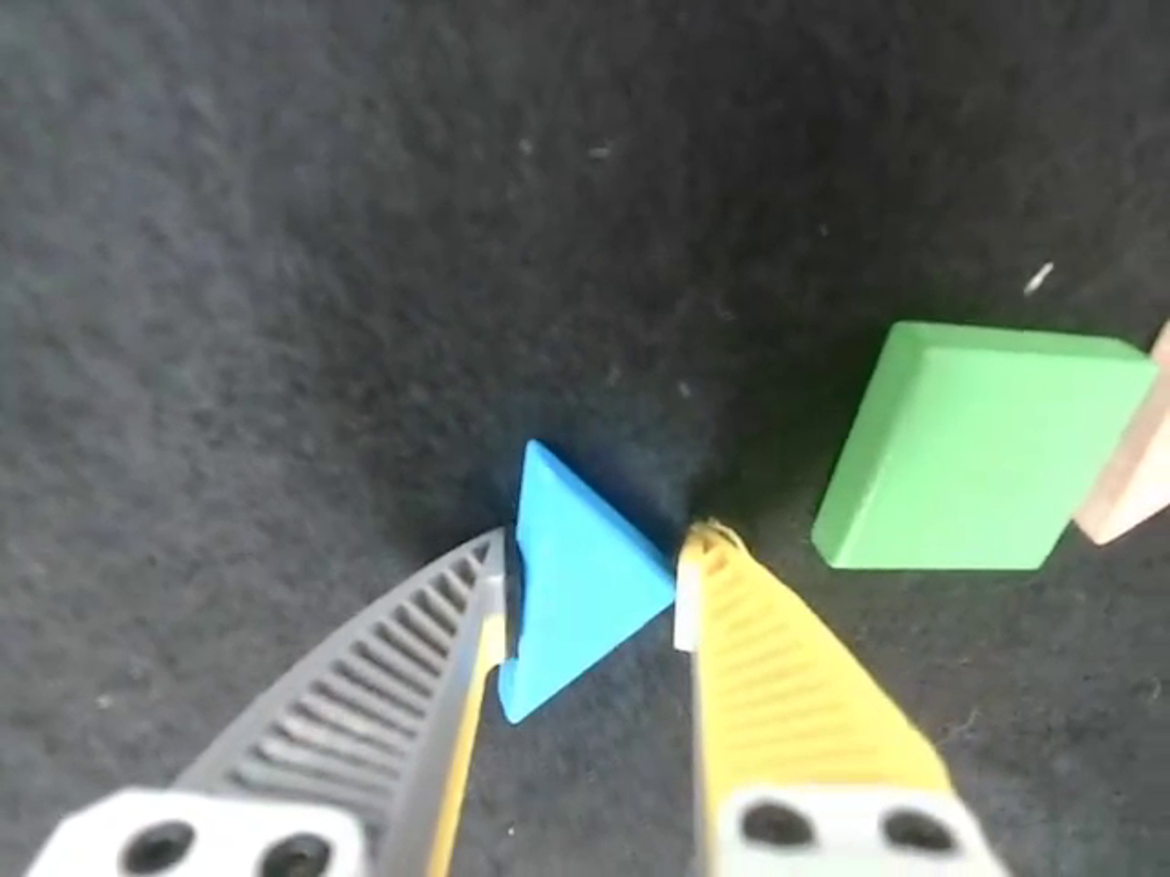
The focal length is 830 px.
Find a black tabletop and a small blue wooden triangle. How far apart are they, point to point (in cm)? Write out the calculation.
Black tabletop: pixel (275, 273), depth ~ 8.6 cm
Small blue wooden triangle: pixel (576, 594), depth ~ 11.2 cm
Difference in the image plane ~ 5.0 cm
Depth difference = 11.2 - 8.6 = 2.6 cm
Straight-line distance = sqrt(difference in the image plane**2 + depth difference**2) = sqrt(5.0**2 + 2.6**2) = 5.6 cm
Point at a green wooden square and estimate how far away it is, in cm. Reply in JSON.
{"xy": [980, 450], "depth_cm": 10.9}
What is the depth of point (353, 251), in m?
0.086
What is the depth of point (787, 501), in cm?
11.7
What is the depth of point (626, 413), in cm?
10.3
